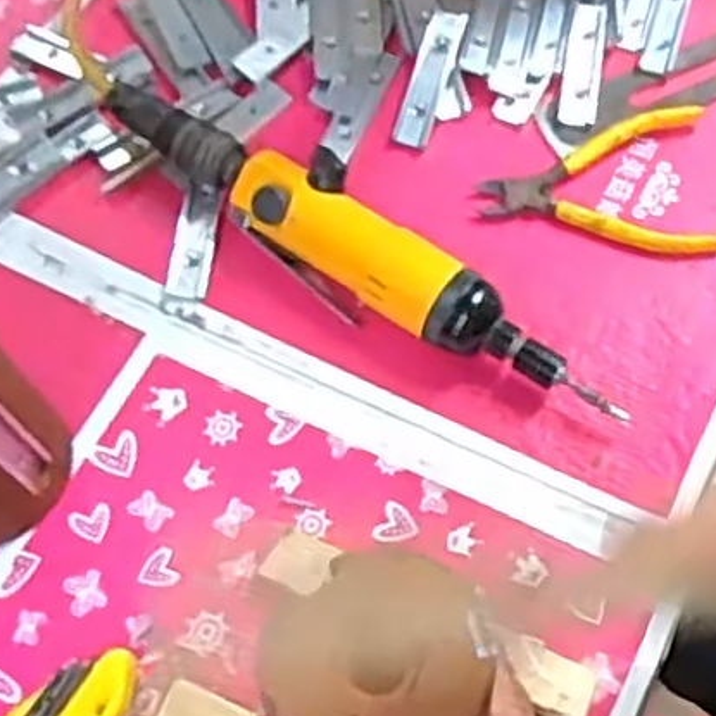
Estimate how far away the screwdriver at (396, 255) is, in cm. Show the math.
Edges: (103, 105), (626, 415)
True span across the line of sight: about 29.2 cm
Span in the image = sqrt((626 - 103)^2 + (415 - 105)^2) = 608 px
Focal length: about 1100 px
Distance from the camera = focal length * true span / span in the image = 1100 * 29.2 / 608 = 52.8 cm
